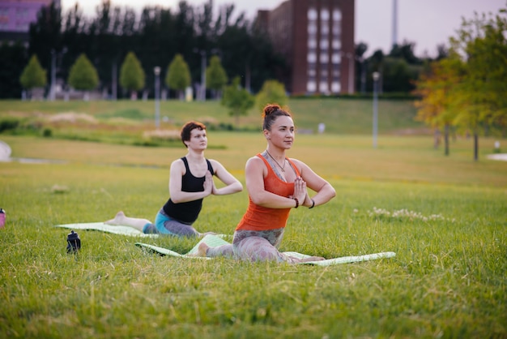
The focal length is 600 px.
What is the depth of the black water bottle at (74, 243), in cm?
611.7
